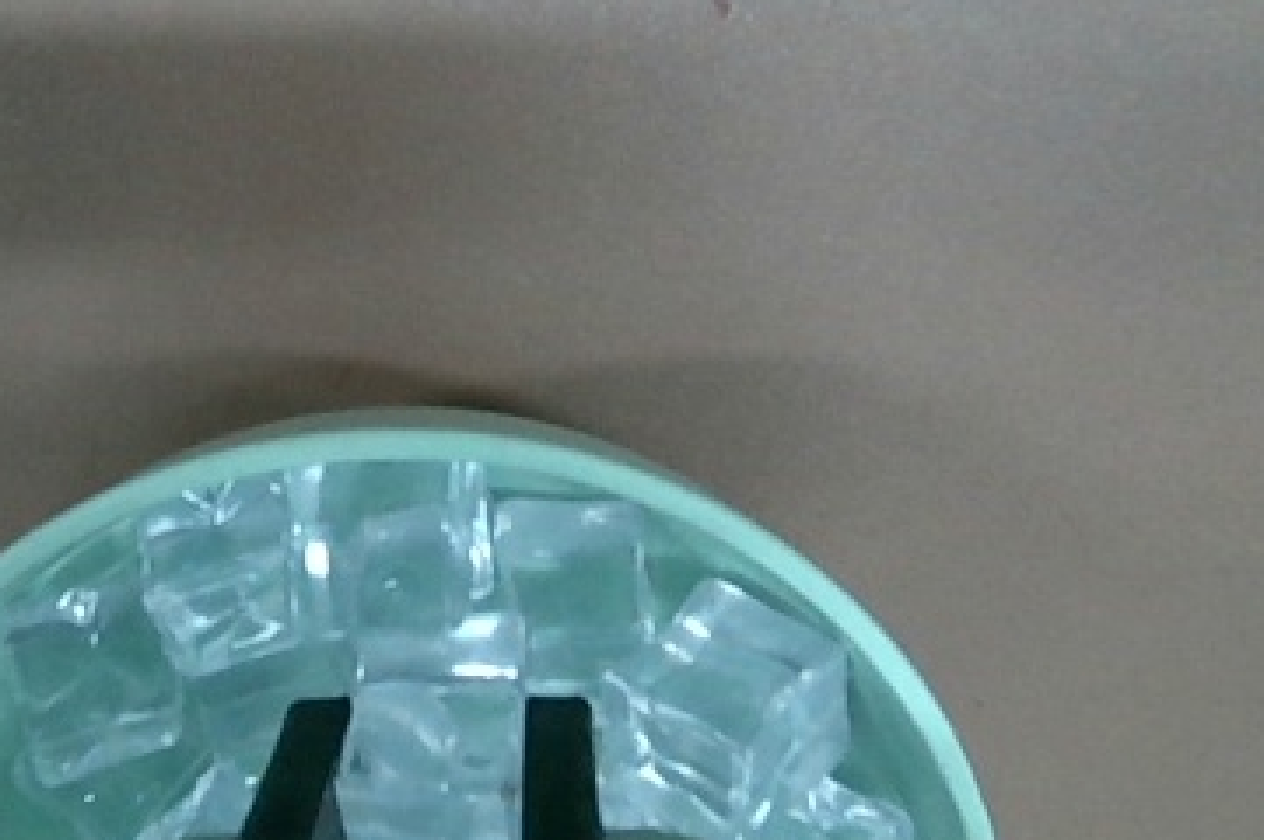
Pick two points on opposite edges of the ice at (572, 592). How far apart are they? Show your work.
Real size ≈ 1.6 cm
Opposite edges: (517, 595), (647, 590)
Size in the image = sqrt((647 - 517)^2 + (595 - 590)^2) = 130 px
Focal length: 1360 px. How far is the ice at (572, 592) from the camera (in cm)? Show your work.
Depth = focal length * real size / size in the image = 1360 * 1.6 / 130 = 16.7 cm
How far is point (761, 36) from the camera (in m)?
0.180
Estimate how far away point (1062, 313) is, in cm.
19.0
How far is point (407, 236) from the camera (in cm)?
18.3
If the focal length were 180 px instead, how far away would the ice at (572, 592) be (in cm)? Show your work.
Depth = focal length * real size / size in the image = 180 * 1.6 / 130 = 2.2 cm
